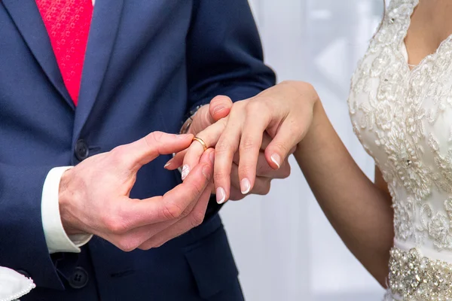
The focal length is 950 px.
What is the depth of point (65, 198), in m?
0.96
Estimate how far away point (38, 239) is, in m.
0.97
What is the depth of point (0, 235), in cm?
98.4
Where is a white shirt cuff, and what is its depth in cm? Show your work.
Pixel: (55, 218)
Edge pixels: (49, 171), (65, 251)
Size in pixels = sqrt((65 - 49)**2 + (251 - 171)**2) = 82 px
Physical size ~ 8.3 cm
Distance from the camera = focal length * physical size / size in pixels = 950 * 8.3 / 82 = 96.2 cm
